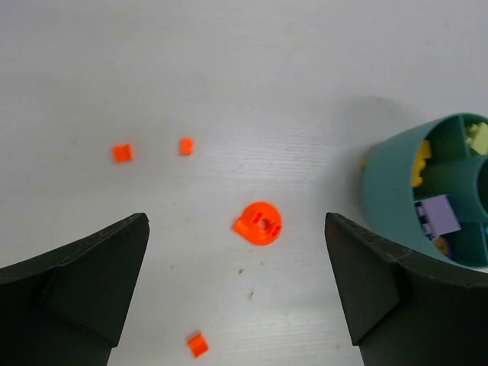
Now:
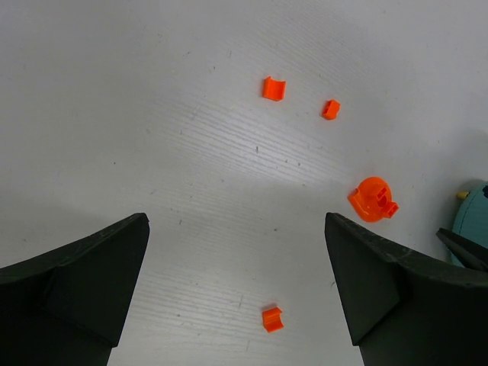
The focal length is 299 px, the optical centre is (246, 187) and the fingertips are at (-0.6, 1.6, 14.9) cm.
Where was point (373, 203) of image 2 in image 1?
[259, 228]
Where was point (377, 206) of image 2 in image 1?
[264, 230]
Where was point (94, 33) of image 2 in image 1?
out of view
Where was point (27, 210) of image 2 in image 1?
out of view
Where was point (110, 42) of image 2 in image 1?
out of view
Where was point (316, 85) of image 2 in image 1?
[163, 132]
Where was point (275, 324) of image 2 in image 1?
[201, 349]
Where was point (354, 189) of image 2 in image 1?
[238, 218]
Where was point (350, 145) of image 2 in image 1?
[219, 170]
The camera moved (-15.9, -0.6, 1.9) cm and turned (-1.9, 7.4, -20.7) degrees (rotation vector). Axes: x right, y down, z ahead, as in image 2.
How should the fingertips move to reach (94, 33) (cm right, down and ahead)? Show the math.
Same point in image 1: out of view, so can't triangulate
Depth ≈ 20.4 cm
Right of the camera ≈ -10.5 cm
Down from the camera ≈ -10.7 cm
From the fingertips = (right, down, depth) - fingertips = (-10.5, -10.7, 20.4) - (-0.6, 1.6, 14.9) = (-9.9, -12.3, 5.5) cm
Is that point where the fingertips would close? no
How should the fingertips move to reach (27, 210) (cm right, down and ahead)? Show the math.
Same point in image 1: out of view, so can't triangulate
Depth ≈ 19.7 cm
Right of the camera ≈ -14.6 cm
Down from the camera ≈ 1.5 cm
From the fingertips = (right, down, depth) - fingertips = (-14.6, 1.5, 19.7) - (-0.6, 1.6, 14.9) = (-14.0, -0.1, 4.8) cm
Is that point where the fingertips would close? no
